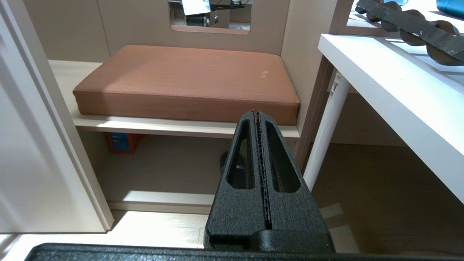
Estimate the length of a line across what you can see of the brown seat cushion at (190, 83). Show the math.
Actual span ~ 65.3 cm
Edge pixels: (85, 78), (294, 89)
Span in pixels = sqrt((294 - 85)**2 + (89 - 78)**2) = 209 px
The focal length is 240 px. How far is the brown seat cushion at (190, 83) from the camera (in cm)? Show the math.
Distance = focal length * actual span / span in pixels = 240 * 65.3 / 209 = 75.0 cm
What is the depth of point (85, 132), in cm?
88.0
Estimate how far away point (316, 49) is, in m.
0.586
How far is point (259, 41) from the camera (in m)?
1.016
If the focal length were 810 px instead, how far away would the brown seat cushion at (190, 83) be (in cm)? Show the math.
Distance = focal length * actual span / span in pixels = 810 * 65.3 / 209 = 253.1 cm
